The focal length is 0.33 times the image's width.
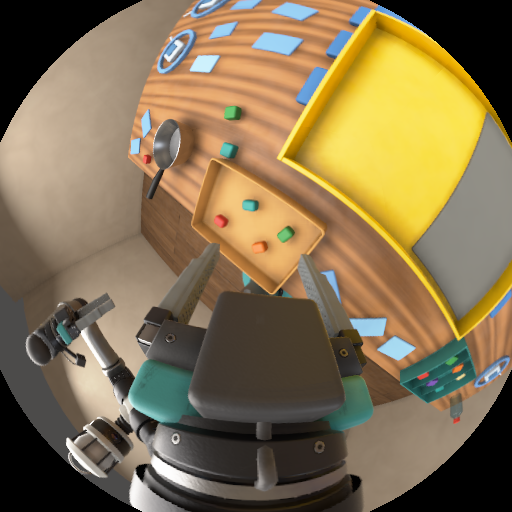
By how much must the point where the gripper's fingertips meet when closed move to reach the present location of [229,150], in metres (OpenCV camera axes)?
(-0.056, -0.208, 0.117)

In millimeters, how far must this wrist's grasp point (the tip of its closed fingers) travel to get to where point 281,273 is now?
206

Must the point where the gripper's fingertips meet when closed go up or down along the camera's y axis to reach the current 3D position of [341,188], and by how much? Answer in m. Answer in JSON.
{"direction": "up", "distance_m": 0.104}

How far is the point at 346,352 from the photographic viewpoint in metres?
0.05

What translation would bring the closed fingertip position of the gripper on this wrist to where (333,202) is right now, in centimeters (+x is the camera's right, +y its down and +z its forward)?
(12.8, -9.1, 8.9)

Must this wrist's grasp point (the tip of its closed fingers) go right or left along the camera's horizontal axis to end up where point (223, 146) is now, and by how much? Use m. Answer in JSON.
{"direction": "left", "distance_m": 0.069}

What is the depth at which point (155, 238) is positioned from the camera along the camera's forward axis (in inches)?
84.74

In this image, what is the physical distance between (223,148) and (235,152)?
0.03 metres

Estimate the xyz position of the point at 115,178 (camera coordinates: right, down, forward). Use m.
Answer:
(-1.732, -0.955, 1.411)

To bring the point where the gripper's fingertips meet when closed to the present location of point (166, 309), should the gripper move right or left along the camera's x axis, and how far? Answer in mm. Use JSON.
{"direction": "left", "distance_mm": 49}

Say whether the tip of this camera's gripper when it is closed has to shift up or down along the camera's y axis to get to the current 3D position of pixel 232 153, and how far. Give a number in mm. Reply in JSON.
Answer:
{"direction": "up", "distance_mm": 205}

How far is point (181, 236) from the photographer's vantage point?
1.77 metres

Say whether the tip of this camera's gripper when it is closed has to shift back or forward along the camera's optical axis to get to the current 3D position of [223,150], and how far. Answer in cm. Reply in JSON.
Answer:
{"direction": "forward", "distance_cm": 12.2}

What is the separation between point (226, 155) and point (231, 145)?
0.92 inches

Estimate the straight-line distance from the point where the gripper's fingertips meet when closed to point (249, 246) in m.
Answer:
0.21

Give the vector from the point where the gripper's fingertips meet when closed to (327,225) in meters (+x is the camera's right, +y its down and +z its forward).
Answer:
(0.124, -0.054, 0.110)

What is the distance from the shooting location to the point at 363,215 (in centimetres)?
18.3

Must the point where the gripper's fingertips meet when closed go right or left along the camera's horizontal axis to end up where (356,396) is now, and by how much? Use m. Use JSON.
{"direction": "right", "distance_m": 0.030}

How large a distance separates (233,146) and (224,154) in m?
0.03

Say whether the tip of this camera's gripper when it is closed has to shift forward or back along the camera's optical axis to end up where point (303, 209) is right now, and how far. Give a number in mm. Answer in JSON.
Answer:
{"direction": "forward", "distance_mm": 101}
